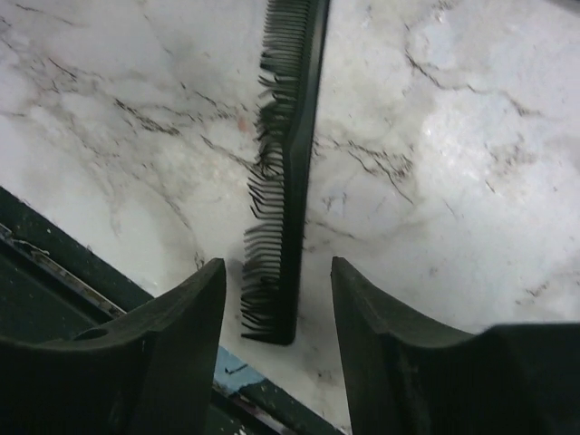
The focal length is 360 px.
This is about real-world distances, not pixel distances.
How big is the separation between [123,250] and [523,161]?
0.173 metres

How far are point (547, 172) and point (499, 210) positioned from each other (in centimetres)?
2.2

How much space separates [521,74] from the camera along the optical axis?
12.9 cm

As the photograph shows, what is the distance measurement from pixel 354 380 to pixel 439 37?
12.1cm

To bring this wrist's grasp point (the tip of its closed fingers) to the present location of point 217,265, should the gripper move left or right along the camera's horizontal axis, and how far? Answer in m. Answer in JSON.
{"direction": "left", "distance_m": 0.022}

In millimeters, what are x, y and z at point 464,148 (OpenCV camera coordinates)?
(66, -28, 137)

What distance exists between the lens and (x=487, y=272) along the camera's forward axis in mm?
146

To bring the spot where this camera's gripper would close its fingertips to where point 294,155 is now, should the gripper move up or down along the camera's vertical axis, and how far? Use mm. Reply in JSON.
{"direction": "up", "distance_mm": 46}

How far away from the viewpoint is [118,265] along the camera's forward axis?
0.165 meters

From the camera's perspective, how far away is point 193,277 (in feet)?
0.389

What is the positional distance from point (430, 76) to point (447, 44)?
0.040ft

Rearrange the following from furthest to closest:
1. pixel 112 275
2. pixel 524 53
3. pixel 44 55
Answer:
pixel 112 275 > pixel 44 55 > pixel 524 53

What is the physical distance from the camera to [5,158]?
161 mm

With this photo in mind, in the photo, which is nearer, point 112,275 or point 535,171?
point 535,171

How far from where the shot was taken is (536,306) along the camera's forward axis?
0.146m

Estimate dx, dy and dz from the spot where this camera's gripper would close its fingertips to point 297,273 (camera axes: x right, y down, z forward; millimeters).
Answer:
(8, 4, 6)

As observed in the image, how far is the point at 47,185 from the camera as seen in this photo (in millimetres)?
161

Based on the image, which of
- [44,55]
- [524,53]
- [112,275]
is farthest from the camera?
[112,275]

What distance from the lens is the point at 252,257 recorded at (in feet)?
0.514

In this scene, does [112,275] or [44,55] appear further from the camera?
[112,275]

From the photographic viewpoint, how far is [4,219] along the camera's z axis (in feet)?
0.585

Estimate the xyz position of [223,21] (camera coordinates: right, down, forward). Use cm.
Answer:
(-2.7, -7.7, 13.7)

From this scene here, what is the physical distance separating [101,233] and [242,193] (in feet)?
0.230

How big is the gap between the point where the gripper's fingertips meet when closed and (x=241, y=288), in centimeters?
2.3

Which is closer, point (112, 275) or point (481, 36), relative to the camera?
point (481, 36)

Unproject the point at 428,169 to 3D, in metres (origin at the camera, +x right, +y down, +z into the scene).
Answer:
(0.054, -0.020, 0.140)

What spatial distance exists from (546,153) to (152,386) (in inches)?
5.95
